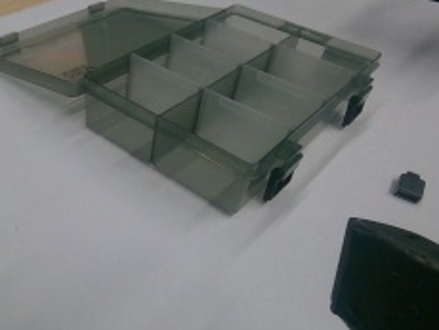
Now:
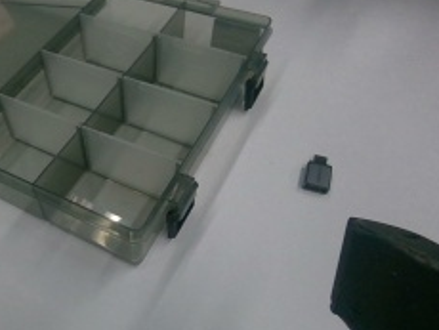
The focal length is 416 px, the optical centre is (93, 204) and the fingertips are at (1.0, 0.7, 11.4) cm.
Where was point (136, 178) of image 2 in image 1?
[241, 146]
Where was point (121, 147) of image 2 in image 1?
[238, 110]
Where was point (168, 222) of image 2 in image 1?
[271, 179]
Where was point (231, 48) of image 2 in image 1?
[343, 66]
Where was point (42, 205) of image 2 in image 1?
[158, 142]
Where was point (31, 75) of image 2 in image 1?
[154, 55]
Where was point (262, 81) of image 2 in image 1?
[363, 103]
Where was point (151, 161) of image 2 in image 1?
[265, 124]
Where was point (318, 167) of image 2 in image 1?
[412, 179]
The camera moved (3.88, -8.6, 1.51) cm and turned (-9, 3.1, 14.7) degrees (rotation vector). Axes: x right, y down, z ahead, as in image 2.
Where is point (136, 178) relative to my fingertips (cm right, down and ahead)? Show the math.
Match in image 1: (241, 146)
Lens distortion: small
With the camera's turn undone = (241, 146) rotated by (9, -3.1, -14.7) degrees = (194, 45)
Disparity in y = 45 − 178 = -133 px
Pixels from centre = 45 − 204 = -159 px
Depth = (focal length × move down − pixels from centre × move ahead) ÷ disparity = (416 × (-8.6) − (-159) × 1.51) ÷ (-133) = (-3577.6 − (-240.09)) ÷ (-133) = -3337.51 ÷ (-133) = 25.1 cm
Right of the camera = (x − centre x) × depth ÷ focal length = (136 − 93) × 25.1 ÷ 416 = 2.6 cm
Down from the camera = (y − centre y) × depth ÷ focal length = (178 − 204) × 25.1 ÷ 416 = -1.6 cm
Offset = (right, down, depth) − fingertips = (2.6, -1.6, 25.1) − (1.0, 0.7, 11.4) = (1.6, -2.3, 13.7) cm
Would the fingertips close on that exact spot? no
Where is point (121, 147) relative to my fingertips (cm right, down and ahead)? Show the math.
Match in image 1: (238, 110)
Lens distortion: small
With the camera's turn undone = (238, 110) rotated by (9, -3.1, -14.7) degrees = (183, 8)
Disparity in y = 8 − 147 = -139 px
Pixels from centre = 8 − 204 = -196 px
Depth = (focal length × move down − pixels from centre × move ahead) ÷ disparity = (416 × (-8.6) − (-196) × 1.51) ÷ (-139) = (-3577.6 − (-295.96)) ÷ (-139) = -3281.64 ÷ (-139) = 23.6 cm
Right of the camera = (x − centre x) × depth ÷ focal length = (121 − 93) × 23.6 ÷ 416 = 1.6 cm
Down from the camera = (y − centre y) × depth ÷ focal length = (147 − 204) × 23.6 ÷ 416 = -3.2 cm
Offset = (right, down, depth) − fingertips = (1.6, -3.2, 23.6) − (1.0, 0.7, 11.4) = (0.6, -3.9, 12.2) cm
Would the fingertips close on that exact spot? no
